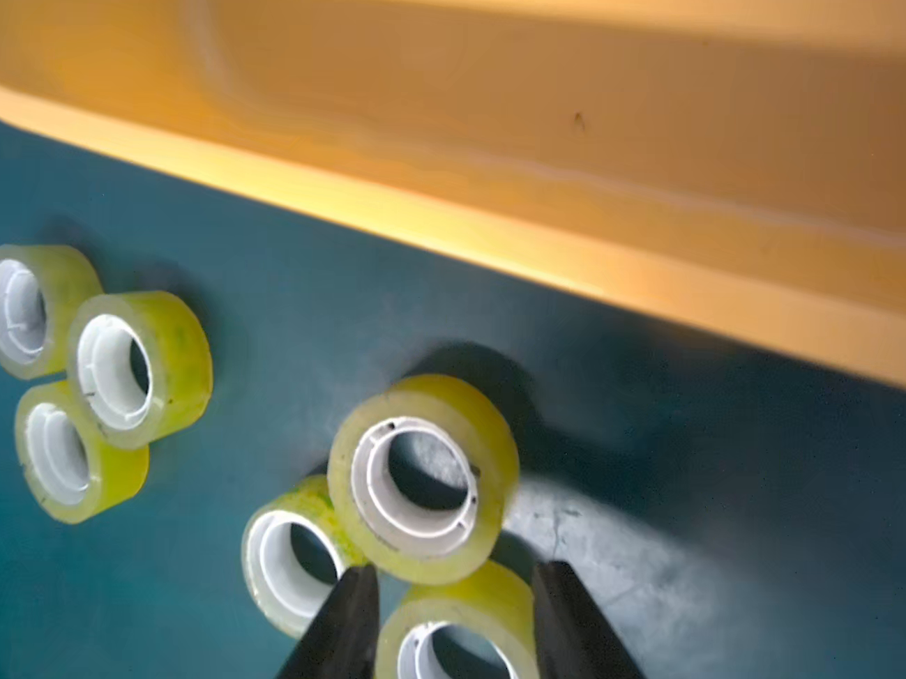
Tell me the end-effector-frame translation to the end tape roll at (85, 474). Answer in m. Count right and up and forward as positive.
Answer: (-0.135, -0.032, 0.073)
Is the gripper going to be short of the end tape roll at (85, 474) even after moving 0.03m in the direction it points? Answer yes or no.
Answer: Yes
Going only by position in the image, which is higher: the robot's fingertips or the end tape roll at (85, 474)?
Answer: The end tape roll at (85, 474)
